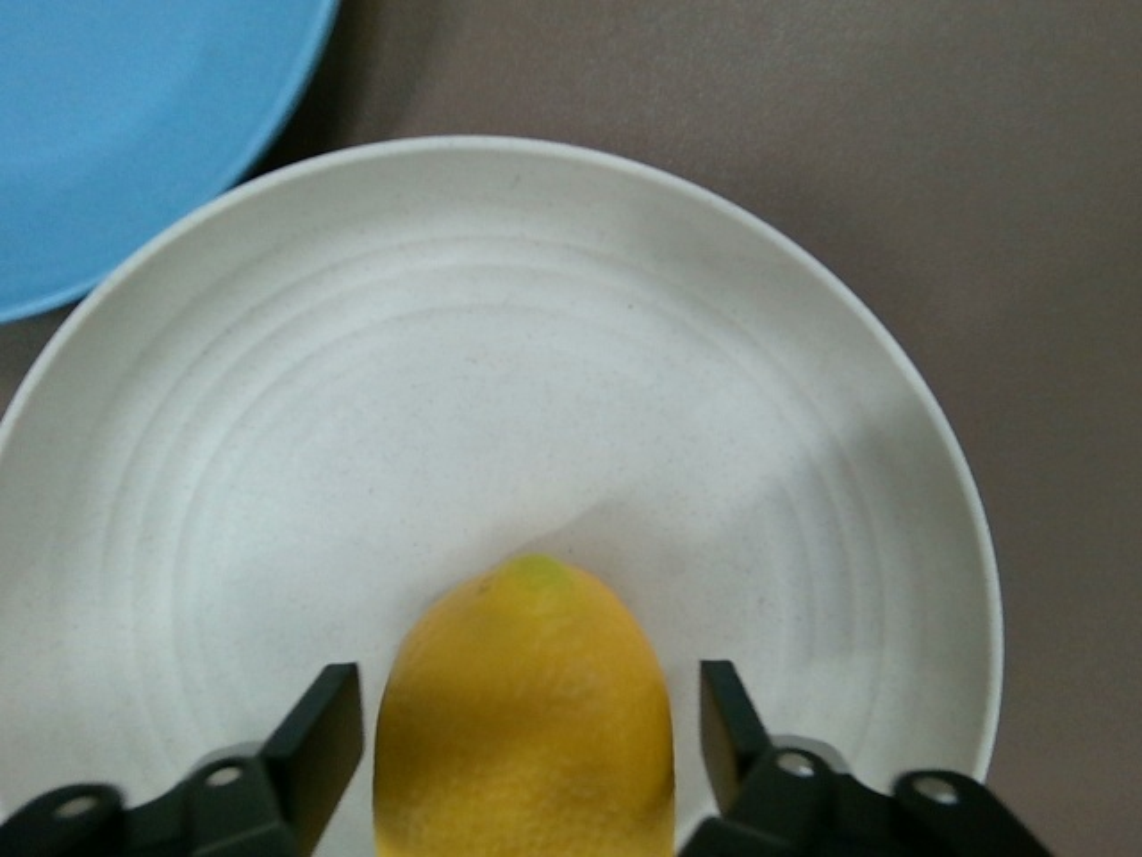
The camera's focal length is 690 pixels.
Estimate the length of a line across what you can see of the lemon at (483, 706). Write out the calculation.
True size ≈ 5.6 cm
Edges: (382, 706), (668, 706)
Size in the image = 668 - 382 = 286 px
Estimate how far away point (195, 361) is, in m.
0.150
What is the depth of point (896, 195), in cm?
16.2
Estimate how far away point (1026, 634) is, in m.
0.174
